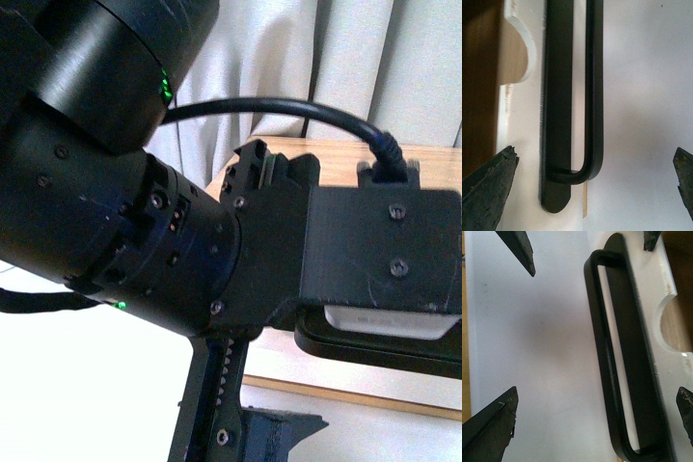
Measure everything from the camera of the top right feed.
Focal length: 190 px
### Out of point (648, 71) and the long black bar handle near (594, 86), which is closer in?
the long black bar handle near (594, 86)

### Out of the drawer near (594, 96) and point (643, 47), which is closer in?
the drawer near (594, 96)

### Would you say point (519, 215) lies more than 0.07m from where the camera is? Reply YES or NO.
YES

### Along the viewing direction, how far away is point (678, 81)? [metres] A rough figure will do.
0.24m

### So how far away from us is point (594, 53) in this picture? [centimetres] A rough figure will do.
10cm

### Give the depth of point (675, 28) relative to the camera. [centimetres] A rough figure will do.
25cm

